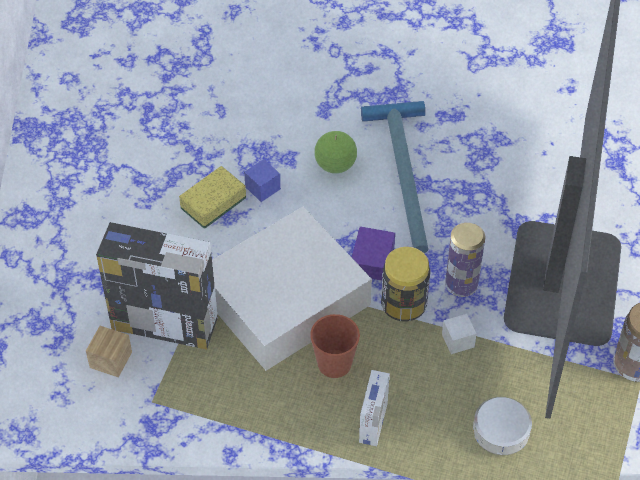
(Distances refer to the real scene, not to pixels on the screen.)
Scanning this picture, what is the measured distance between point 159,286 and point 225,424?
0.760 ft

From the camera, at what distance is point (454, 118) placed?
258.8 cm

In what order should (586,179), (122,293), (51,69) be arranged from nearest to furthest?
1. (586,179)
2. (122,293)
3. (51,69)

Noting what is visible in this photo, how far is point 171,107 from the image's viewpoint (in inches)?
102.51

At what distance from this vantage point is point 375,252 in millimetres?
2371

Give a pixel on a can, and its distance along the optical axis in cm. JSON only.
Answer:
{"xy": [465, 259], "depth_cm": 227.7}

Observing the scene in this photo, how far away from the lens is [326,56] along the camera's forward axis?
2.68 meters

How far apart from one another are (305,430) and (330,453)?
0.05m

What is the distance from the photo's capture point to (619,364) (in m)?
2.26

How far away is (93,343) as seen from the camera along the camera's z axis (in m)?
2.25

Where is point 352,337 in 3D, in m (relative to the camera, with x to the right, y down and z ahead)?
(0.049, 0.148, 2.253)

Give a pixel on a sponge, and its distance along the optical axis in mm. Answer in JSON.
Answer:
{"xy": [212, 197], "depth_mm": 2441}

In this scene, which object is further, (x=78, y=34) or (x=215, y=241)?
(x=78, y=34)

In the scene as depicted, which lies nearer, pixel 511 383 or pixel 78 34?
pixel 511 383

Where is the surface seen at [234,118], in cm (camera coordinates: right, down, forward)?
(-14.9, -21.2, 258.8)

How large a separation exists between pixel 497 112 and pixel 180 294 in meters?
0.72

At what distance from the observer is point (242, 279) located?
7.527ft

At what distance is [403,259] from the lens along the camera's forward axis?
2.27 metres

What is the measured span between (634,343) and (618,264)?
9.03 inches
